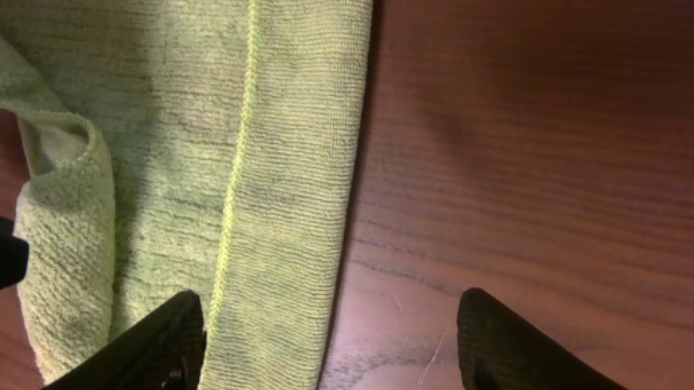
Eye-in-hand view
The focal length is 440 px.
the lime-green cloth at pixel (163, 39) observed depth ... 21 centimetres
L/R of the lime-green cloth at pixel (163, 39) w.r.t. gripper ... left
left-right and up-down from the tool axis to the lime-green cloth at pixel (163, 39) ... left by 8 centimetres; up by 4 centimetres
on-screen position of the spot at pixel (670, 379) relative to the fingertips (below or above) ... below
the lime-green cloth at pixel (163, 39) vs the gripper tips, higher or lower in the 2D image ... higher
